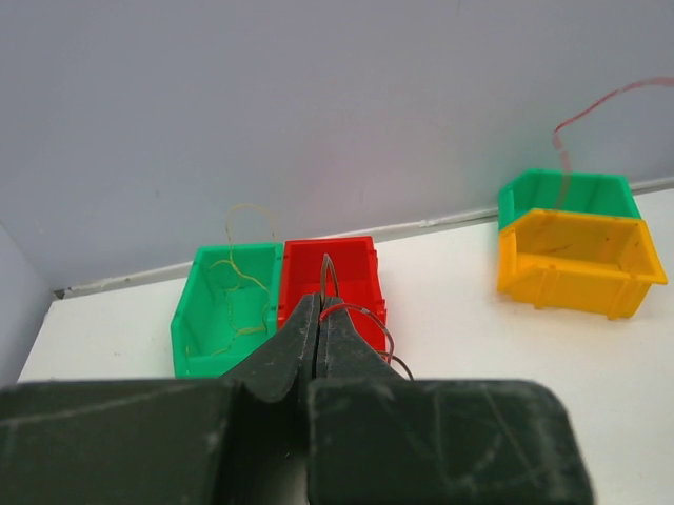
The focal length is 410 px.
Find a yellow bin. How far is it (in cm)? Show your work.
Pixel: (614, 247)
Edge pixels: (578, 309), (587, 215)
Size in pixels = √((587 − 578)² + (309 − 215)²) = 94 px
True size ≈ 13.1 cm
Depth = focal length × true size / size in pixels = 410 × 13.1 / 94 = 57.1 cm
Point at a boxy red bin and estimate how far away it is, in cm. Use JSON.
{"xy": [352, 255], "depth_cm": 56.6}
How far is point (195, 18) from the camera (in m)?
0.47
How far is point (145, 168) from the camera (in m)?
0.57
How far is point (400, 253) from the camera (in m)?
0.65
